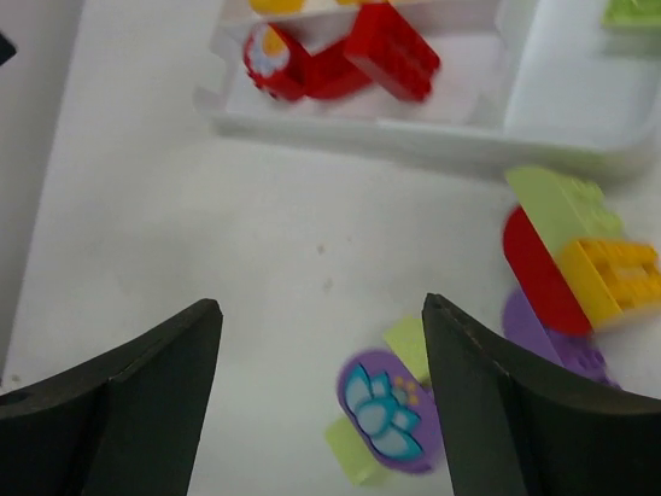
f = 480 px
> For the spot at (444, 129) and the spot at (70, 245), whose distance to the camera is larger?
That's the spot at (70, 245).
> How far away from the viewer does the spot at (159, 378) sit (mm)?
Roughly 101mm.
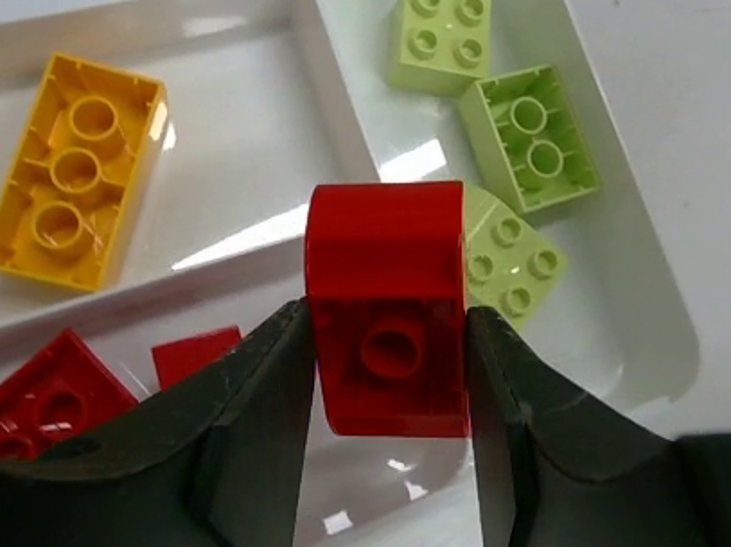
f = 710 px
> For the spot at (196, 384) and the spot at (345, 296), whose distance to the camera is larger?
That's the spot at (345, 296).
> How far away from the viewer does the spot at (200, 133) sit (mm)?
Roughly 230mm.
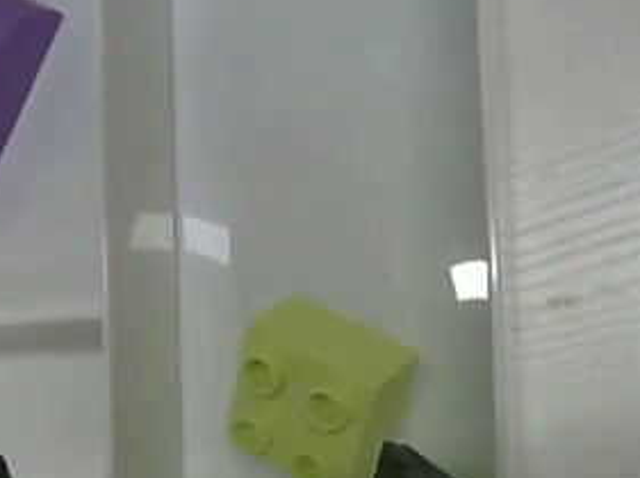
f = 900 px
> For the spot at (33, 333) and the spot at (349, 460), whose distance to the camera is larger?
That's the spot at (33, 333).
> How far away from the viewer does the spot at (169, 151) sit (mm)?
Roughly 225mm.
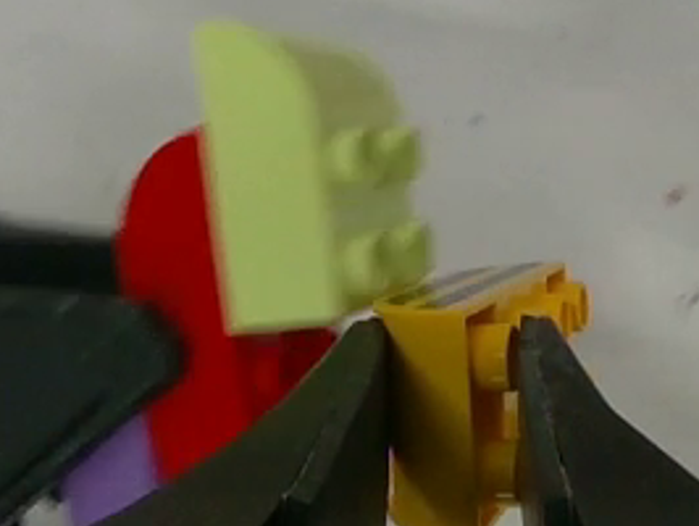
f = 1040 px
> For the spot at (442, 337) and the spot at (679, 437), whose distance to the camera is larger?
That's the spot at (679, 437).
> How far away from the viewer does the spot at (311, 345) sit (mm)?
Roughly 173mm.
